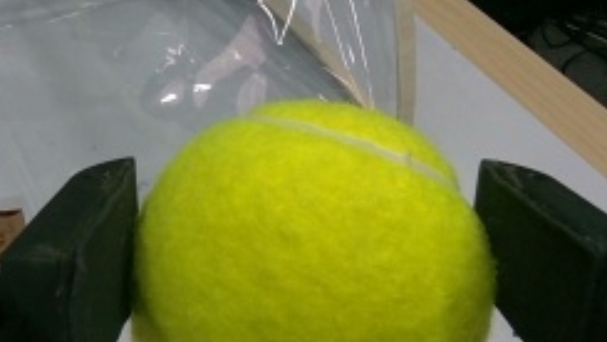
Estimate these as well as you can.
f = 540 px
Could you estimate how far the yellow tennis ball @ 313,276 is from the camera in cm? 6.6 centimetres
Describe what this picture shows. A bright yellow tennis ball sits between two dark gripper fingers, with clear plastic and a pale surface with a wood-coloured edge behind it.
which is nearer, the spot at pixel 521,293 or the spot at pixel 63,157 The spot at pixel 521,293
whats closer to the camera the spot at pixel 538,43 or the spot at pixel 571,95 The spot at pixel 571,95
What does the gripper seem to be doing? Grasping or holding a ball
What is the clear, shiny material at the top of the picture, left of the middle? Clear plastic, like a bag or sheet
